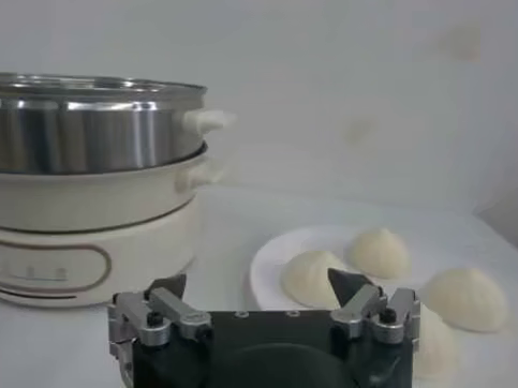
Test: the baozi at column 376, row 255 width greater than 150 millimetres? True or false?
false
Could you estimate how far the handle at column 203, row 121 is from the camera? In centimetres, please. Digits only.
37
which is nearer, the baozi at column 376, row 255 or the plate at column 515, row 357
plate
